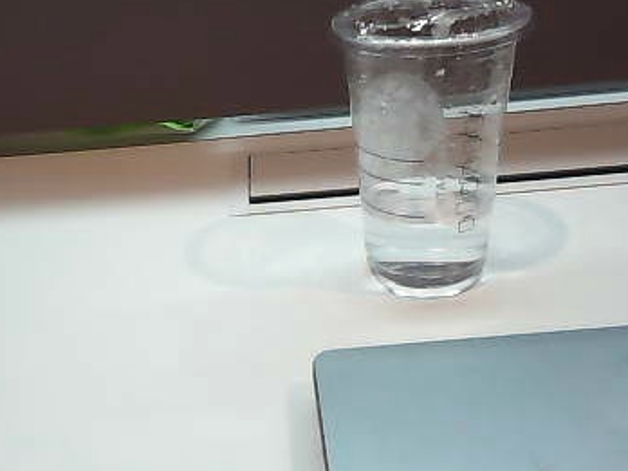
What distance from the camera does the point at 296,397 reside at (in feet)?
1.232

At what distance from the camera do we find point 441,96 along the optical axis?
38.8cm

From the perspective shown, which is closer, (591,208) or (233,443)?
(233,443)

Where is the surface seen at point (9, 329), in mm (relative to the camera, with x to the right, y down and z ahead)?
(-167, 52, 439)

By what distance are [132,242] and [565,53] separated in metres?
0.375

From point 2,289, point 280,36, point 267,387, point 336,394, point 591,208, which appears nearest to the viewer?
point 336,394

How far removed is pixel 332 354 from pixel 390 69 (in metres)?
0.134

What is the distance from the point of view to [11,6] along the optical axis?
0.616m

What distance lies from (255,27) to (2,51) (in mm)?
200

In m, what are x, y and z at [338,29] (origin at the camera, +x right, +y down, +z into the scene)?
(0.012, -0.100, 0.402)

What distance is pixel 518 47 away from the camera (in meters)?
0.663

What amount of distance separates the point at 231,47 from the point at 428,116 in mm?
292

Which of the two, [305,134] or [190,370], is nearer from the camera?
[190,370]

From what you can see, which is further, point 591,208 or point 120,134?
point 120,134

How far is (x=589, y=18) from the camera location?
653 mm

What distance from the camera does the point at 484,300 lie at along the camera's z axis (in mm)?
442

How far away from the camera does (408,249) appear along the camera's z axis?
0.438 m

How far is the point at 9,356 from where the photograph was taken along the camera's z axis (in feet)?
1.363

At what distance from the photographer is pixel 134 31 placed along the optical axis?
633mm

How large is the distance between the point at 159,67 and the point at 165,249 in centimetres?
20.0

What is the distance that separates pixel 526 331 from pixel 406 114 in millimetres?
123

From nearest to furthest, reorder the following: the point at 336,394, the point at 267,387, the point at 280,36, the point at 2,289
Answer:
the point at 336,394, the point at 267,387, the point at 2,289, the point at 280,36

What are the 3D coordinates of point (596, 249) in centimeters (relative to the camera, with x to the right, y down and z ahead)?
(16.1, 0.8, 48.4)
